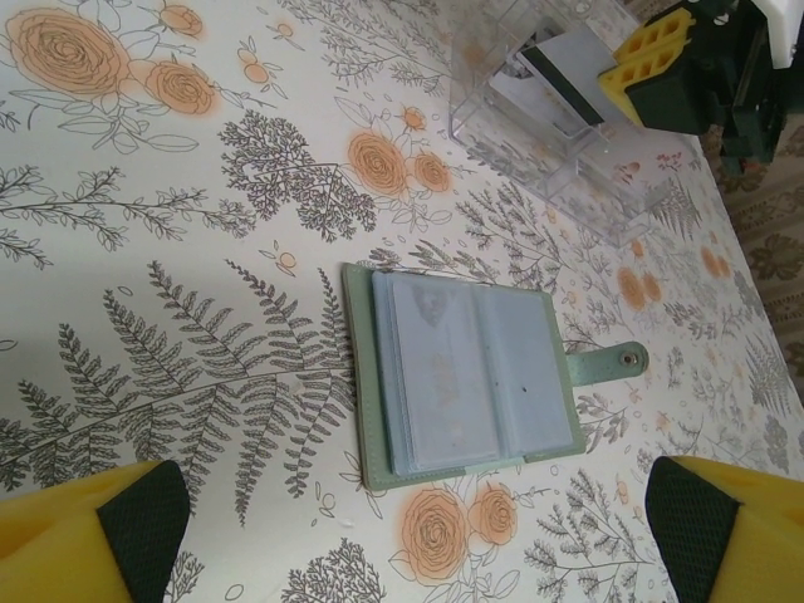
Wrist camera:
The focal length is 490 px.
Prompt: Do you know how far the fingertips are from the card holder seen at 471,377?
Response: approx. 16 centimetres

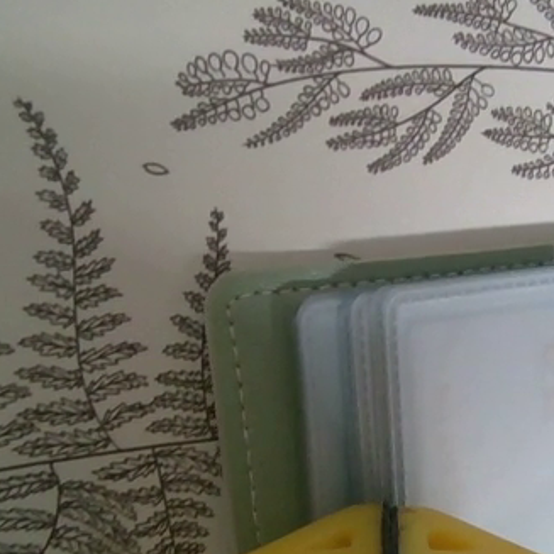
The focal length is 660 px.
Prompt: Do you know how far the fingertips are from the stacked cards seen at 541,434?
Response: approx. 3 centimetres

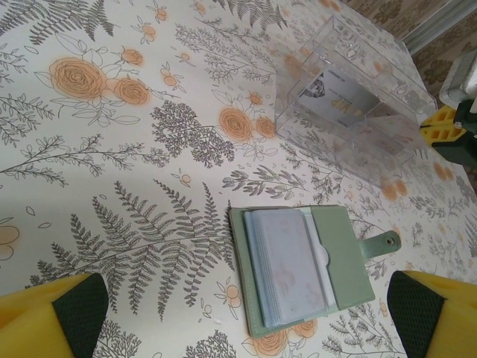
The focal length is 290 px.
Prompt: Do you know how far the fingertips are from the pale credit cards seen at 287,273?
Response: approx. 17 centimetres

